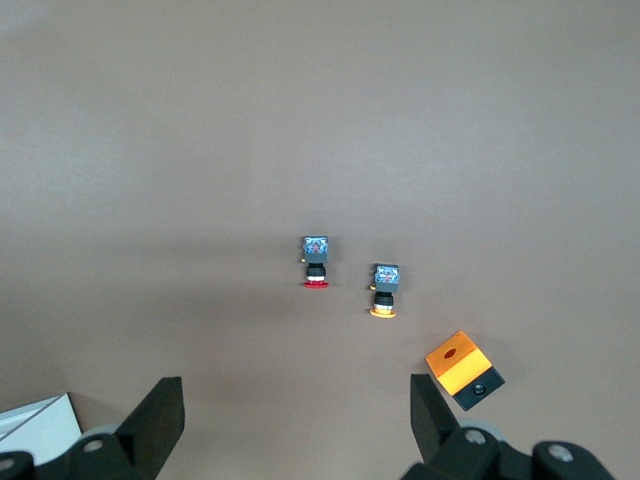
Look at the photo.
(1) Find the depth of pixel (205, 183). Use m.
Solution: About 0.586 meters
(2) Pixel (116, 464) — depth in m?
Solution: About 0.096 meters
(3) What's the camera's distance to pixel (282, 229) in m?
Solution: About 0.590 meters
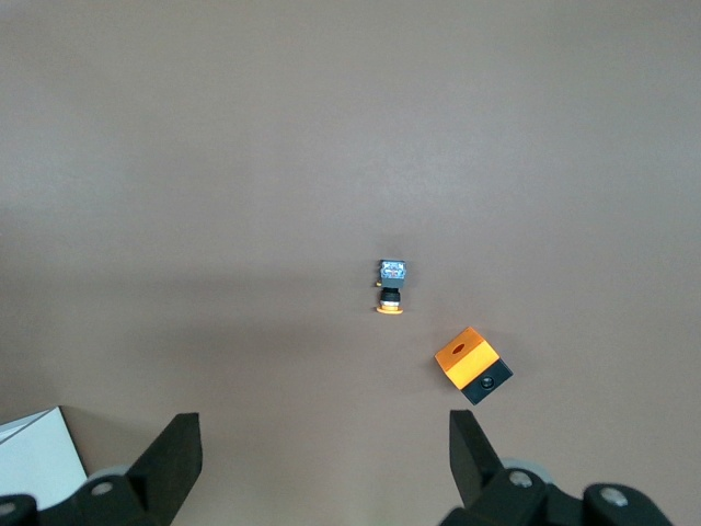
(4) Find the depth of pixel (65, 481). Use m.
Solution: About 0.627 meters
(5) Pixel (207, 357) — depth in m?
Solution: About 0.646 meters
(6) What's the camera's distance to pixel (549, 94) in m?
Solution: About 0.601 meters
